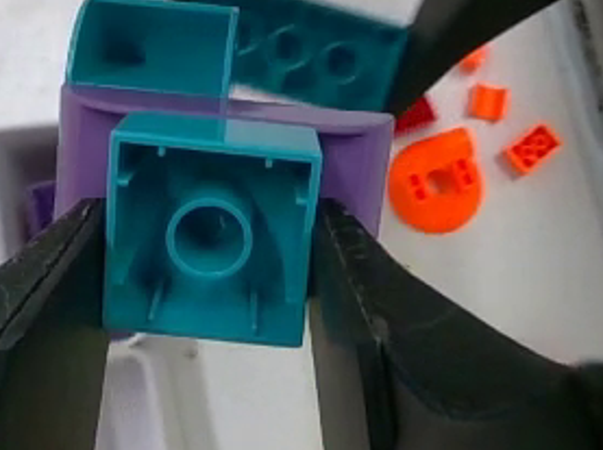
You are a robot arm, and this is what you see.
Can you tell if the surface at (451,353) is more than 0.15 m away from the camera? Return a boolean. false
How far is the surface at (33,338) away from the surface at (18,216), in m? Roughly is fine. 0.27 m
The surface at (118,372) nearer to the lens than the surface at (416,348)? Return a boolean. false
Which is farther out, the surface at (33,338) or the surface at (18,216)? the surface at (18,216)
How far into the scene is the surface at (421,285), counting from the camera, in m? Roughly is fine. 0.10 m
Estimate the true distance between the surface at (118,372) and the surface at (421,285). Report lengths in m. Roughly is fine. 0.33 m
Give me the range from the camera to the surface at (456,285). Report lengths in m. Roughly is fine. 0.42 m
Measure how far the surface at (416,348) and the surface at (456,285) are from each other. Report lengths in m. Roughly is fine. 0.34 m
